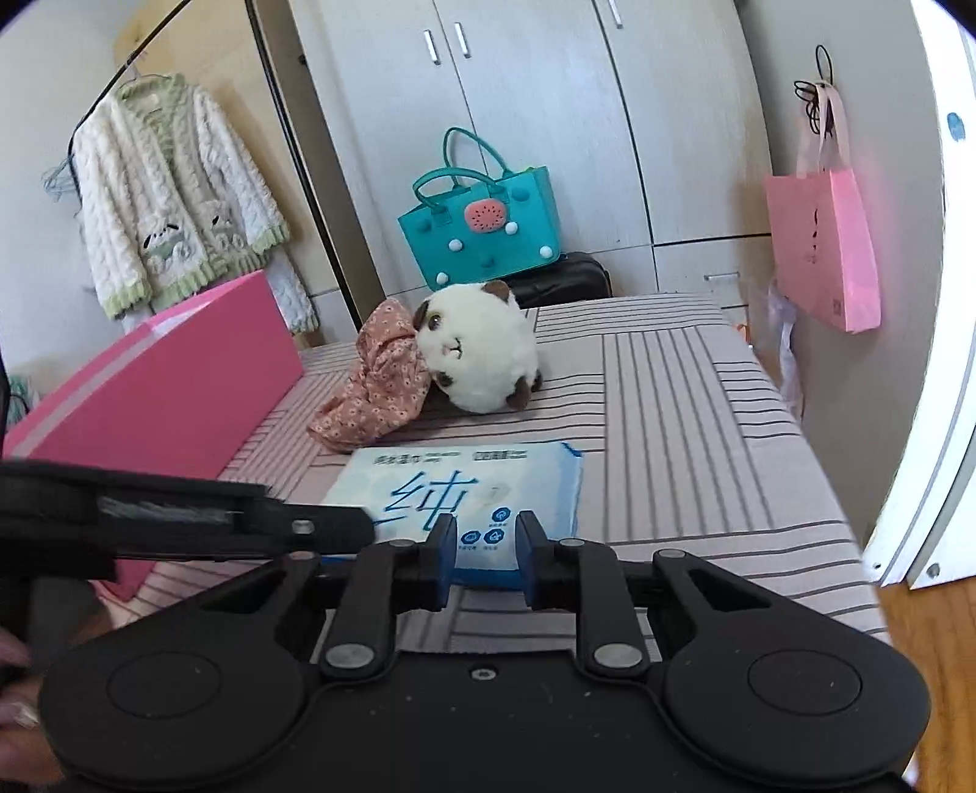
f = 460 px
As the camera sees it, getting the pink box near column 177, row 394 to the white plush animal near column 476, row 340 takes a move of 20.9 centimetres to the right, 2.4 centimetres up and 2.7 centimetres back.
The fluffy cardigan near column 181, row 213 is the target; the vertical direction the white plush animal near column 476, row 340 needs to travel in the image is up.
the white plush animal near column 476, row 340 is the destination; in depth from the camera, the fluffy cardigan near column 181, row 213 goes closer
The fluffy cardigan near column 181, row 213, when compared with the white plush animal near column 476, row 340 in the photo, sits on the left.
